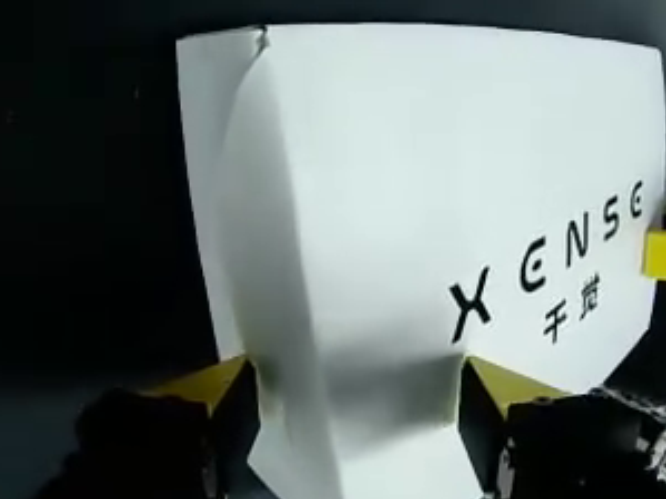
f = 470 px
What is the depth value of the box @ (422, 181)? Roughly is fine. The box @ (422, 181) sits about 4 inches away.
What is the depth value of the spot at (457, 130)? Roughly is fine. The spot at (457, 130) sits about 4 inches away.
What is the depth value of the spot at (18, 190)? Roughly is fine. The spot at (18, 190) sits about 4 inches away.
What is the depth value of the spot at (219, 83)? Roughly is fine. The spot at (219, 83) sits about 3 inches away.
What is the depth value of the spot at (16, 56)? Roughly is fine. The spot at (16, 56) sits about 3 inches away.
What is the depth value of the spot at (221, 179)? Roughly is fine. The spot at (221, 179) sits about 4 inches away.
